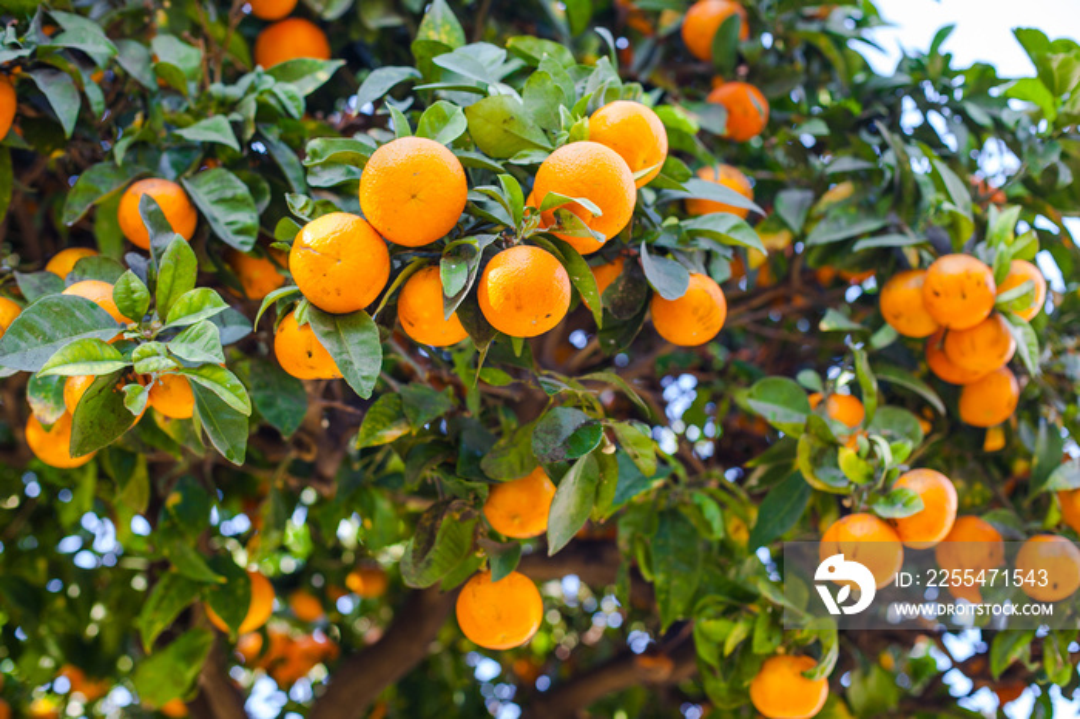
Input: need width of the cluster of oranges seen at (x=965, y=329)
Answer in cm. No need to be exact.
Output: 16
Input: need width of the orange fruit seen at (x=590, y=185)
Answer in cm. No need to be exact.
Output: 7
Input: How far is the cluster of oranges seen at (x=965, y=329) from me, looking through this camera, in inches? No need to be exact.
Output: 44
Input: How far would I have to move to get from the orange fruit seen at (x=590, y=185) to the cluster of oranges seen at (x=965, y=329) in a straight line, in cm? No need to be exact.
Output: 48
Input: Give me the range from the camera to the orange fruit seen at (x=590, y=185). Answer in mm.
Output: 824
